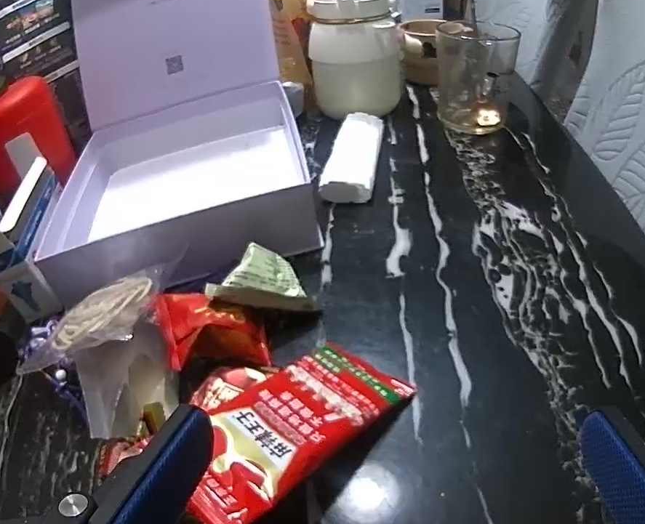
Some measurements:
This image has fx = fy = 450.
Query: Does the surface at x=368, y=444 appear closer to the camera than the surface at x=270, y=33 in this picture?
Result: yes
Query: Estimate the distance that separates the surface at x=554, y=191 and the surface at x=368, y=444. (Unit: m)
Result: approximately 0.275 m
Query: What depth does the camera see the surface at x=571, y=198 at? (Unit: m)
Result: approximately 0.345 m
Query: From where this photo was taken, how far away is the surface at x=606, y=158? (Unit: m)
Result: approximately 0.415 m
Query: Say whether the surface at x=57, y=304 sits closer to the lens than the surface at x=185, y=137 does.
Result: yes
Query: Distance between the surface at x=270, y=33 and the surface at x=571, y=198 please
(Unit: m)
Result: approximately 0.348 m
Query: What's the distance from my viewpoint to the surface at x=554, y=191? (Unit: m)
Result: approximately 0.354 m
